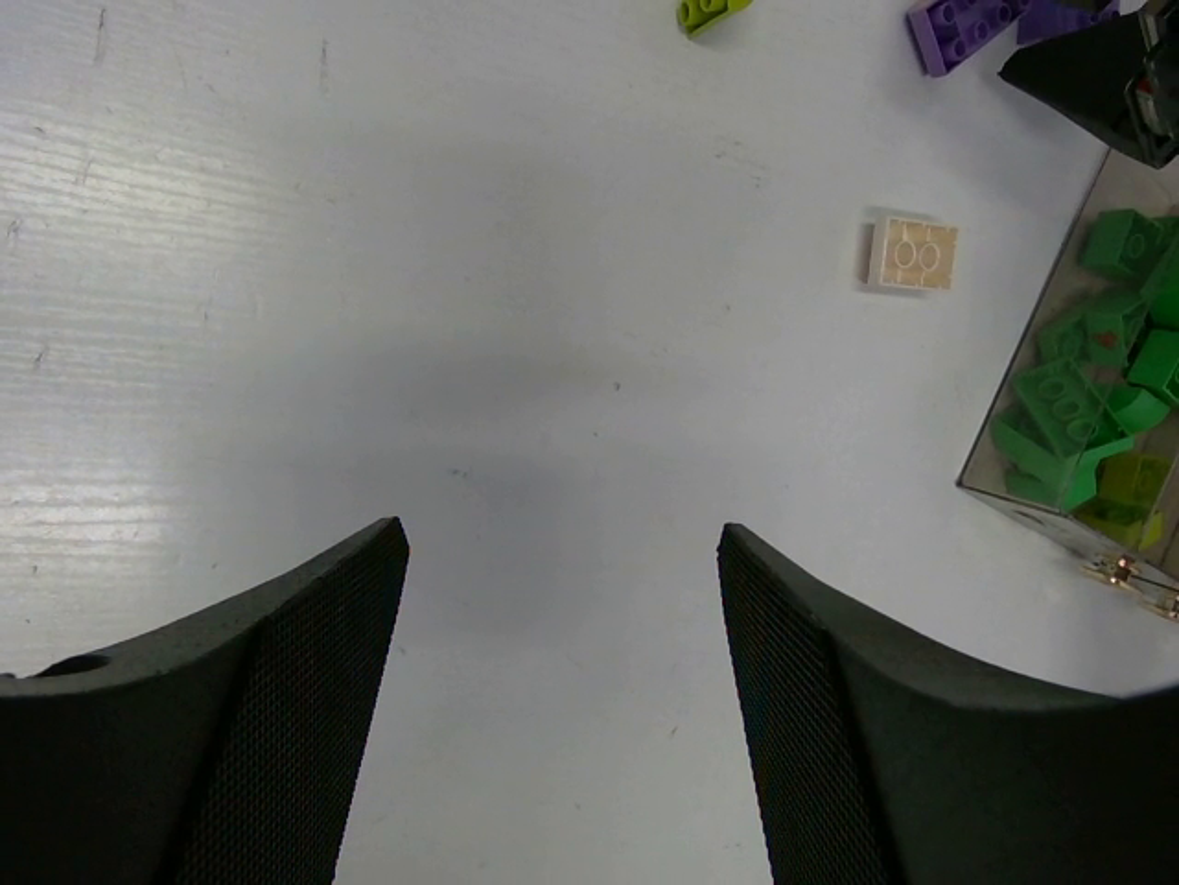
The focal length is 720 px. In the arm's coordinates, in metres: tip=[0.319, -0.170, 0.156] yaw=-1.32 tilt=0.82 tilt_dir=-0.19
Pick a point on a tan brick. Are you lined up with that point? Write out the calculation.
Tan brick: at (912, 255)
Where the gripper would land if lowered vertically: (419, 439)
Error right in the image ≈ 0.227 m
Error up in the image ≈ 0.080 m
Image right, in the arm's axes = (cos(yaw), sin(yaw)) = (cos(-1.32), sin(-1.32)) = (0.248, -0.969)
Image up, in the arm's axes = (-sin(yaw), cos(yaw)) = (0.969, 0.248)
Move = error right × image right + error up × image up = 0.227 × (0.248, -0.969) + 0.080 × (0.969, 0.248) = (0.134, -0.200) m
Target = tip + move = (0.319, -0.170) + (0.134, -0.200) = (0.453, -0.370) m
Length of the move = √(0.134² + (-0.200)²) = 0.241 m
Lined up (within 0.02 m)? 0.241 ≥ 0.02, so no
